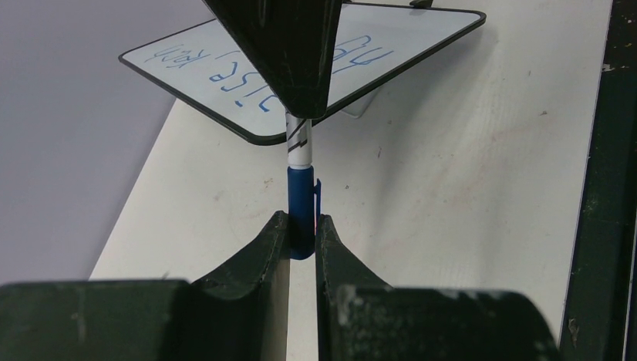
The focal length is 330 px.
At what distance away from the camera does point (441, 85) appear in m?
0.39

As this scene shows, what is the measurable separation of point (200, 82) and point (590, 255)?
0.38 m

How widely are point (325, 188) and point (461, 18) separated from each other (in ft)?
0.79

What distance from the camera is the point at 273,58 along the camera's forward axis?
11.1 centimetres

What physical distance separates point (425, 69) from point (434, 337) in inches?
16.68

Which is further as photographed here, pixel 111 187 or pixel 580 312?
pixel 111 187

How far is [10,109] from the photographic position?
509 mm

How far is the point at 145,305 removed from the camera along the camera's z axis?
3.3cm

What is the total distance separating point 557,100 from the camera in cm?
31.7

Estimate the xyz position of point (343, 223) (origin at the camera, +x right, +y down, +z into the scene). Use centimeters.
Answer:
(2.9, 4.9, 38.5)

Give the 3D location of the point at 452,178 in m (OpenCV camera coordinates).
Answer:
(0.136, -0.002, 0.339)

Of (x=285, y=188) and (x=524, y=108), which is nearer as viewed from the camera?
(x=524, y=108)

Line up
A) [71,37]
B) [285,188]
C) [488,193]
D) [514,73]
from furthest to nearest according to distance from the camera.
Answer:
[71,37]
[285,188]
[514,73]
[488,193]

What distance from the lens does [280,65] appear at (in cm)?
11.2

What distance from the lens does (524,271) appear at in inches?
10.97

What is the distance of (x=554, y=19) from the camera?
348 millimetres

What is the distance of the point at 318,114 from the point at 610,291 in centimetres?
27.4

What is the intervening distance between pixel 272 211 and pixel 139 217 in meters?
0.32

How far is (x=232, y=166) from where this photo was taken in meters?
0.53

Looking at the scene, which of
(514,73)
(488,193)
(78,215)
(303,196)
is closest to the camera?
(303,196)

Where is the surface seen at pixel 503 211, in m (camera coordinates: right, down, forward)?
(0.169, 0.029, 0.304)

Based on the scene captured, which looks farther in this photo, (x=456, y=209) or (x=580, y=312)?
(x=456, y=209)

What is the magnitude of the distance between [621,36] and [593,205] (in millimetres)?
168
